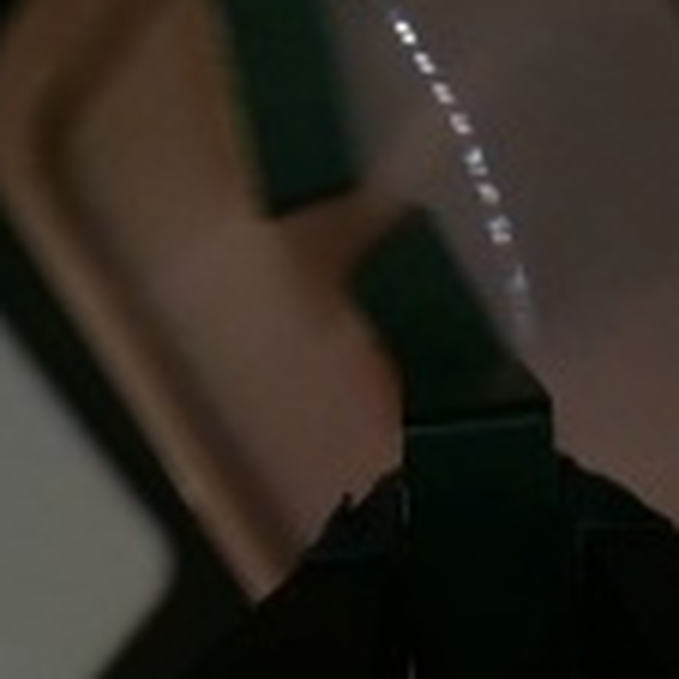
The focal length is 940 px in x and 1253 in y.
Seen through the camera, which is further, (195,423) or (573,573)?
(195,423)

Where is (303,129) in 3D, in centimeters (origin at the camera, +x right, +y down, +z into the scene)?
(-0.6, -2.8, 17.2)

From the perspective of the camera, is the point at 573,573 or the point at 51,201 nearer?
the point at 573,573

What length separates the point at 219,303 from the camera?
21.0 cm

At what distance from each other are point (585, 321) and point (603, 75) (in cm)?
4.2

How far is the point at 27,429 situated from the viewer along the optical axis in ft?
0.689

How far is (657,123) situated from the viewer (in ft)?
0.693

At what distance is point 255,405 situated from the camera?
21.1 centimetres

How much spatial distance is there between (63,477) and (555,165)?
0.397ft

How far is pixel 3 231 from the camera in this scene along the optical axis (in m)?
0.207

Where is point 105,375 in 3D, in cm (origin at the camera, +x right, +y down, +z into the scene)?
(-5.0, 0.6, 21.0)

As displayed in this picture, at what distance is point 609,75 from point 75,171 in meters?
0.118

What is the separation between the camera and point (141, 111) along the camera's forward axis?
0.206m

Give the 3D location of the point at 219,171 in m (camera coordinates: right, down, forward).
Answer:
(-0.025, -0.027, 0.208)

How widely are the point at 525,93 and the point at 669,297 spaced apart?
0.049 meters

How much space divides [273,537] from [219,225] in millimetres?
52

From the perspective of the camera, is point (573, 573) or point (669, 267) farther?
point (669, 267)

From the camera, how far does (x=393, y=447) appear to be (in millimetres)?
213

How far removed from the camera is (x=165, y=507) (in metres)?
0.213

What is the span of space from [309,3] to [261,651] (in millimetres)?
103

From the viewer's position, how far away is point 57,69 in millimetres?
197
